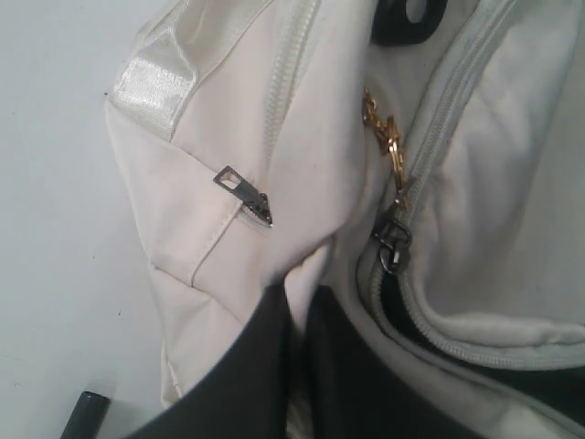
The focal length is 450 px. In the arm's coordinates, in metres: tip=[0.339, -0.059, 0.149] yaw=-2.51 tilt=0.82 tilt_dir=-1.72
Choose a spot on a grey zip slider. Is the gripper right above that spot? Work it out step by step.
Grey zip slider: pixel (393, 241)
Spot straight below the gripper: (133, 303)
Error right in the image ≈ 0.038 m
Error up in the image ≈ 0.023 m
Image right, in the arm's axes = (cos(yaw), sin(yaw)) = (cos(-2.51), sin(-2.51)) = (-0.807, -0.590)
Image up, in the arm's axes = (-sin(yaw), cos(yaw)) = (0.590, -0.807)
Move = error right × image right + error up × image up = 0.038 × (-0.807, -0.590) + 0.023 × (0.590, -0.807) = (-0.017, -0.041) m
New position = tip + move = (0.339, -0.059) + (-0.017, -0.041) = (0.322, -0.100) m
Length of the move = √((-0.017)² + (-0.041)²) = 0.044 m
Lined up (within 0.02 m)? 0.044 ≥ 0.02, so no
